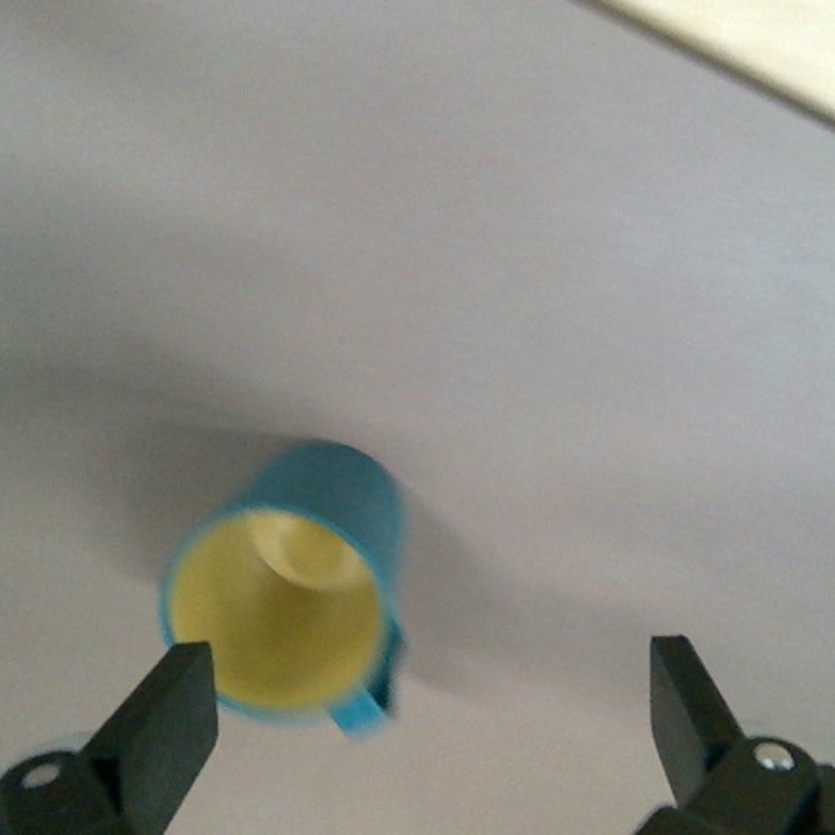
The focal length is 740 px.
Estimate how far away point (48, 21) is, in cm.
30.4
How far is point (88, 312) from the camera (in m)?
0.33
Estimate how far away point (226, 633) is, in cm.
29.4
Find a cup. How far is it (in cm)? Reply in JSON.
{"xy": [281, 608], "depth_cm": 32.6}
